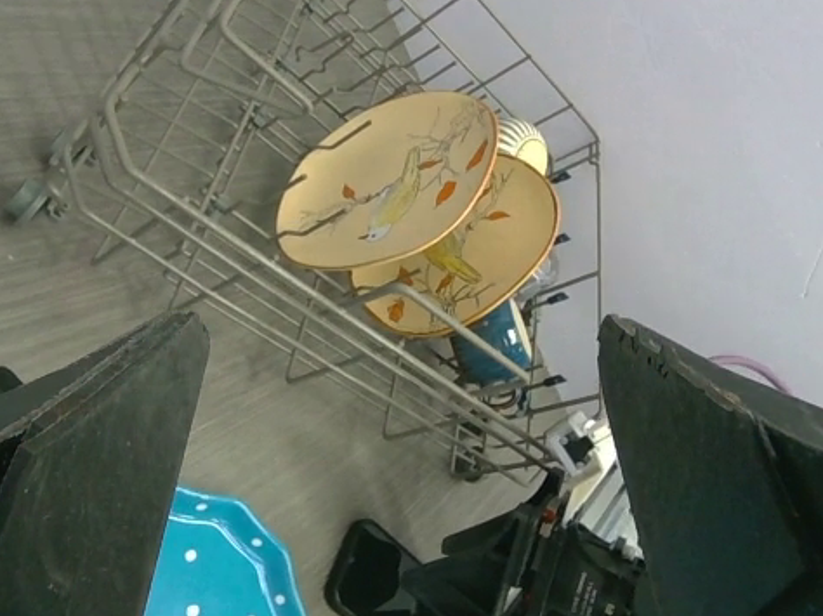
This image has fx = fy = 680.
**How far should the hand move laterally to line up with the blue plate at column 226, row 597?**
left by 12.2 cm

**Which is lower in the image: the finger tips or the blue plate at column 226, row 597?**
the blue plate at column 226, row 597

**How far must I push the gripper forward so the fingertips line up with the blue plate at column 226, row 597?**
2.5 cm

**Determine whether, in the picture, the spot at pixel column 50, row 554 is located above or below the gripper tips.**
below

